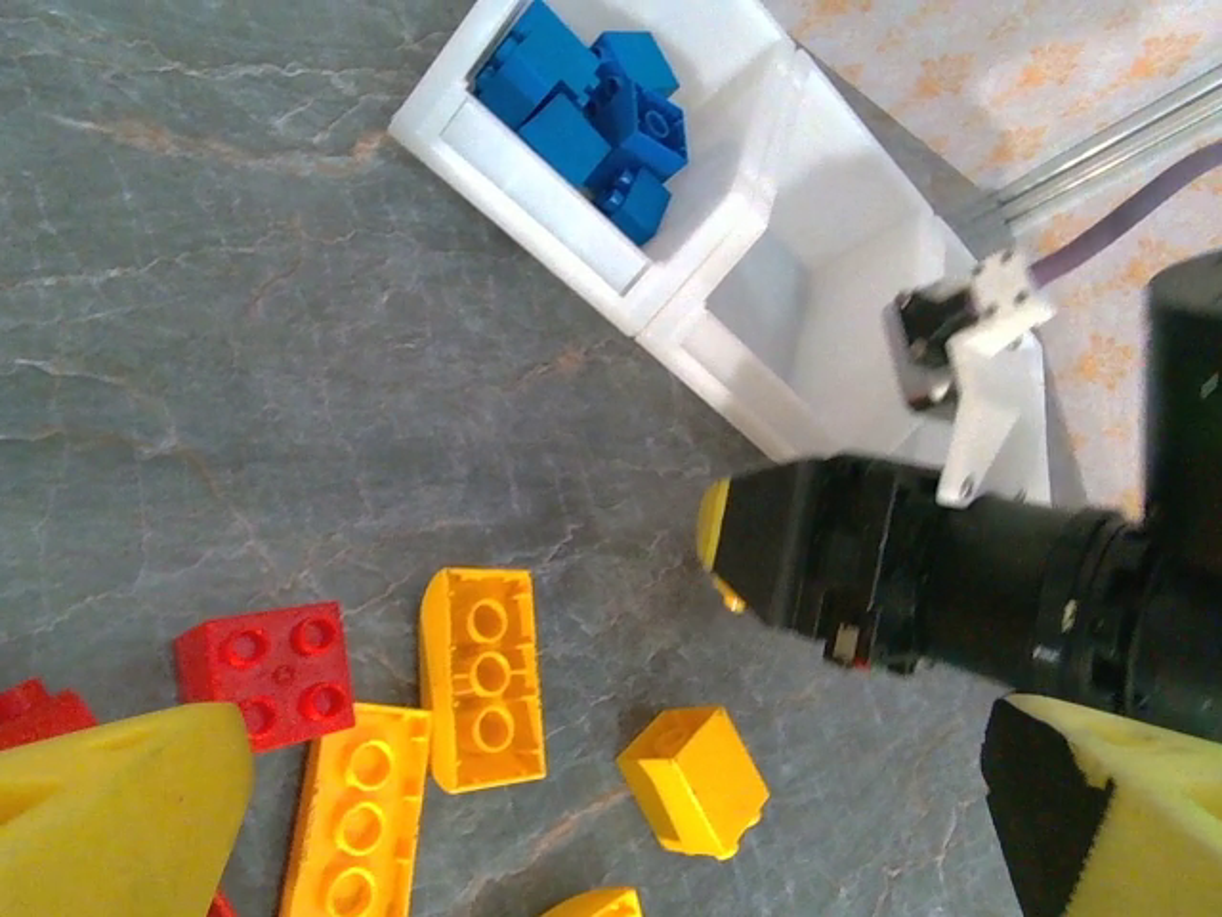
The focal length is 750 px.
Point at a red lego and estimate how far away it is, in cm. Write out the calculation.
Position in the image: (277, 663)
Edges: (180, 693), (348, 669)
Size in pixels = √((348 - 180)² + (693 - 669)²) = 170 px
Physical size ≈ 4.3 cm
Depth = focal length · physical size / size in pixels = 750 · 4.3 / 170 = 19.0 cm
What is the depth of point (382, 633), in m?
0.234
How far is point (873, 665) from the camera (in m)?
0.220
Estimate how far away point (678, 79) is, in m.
0.393
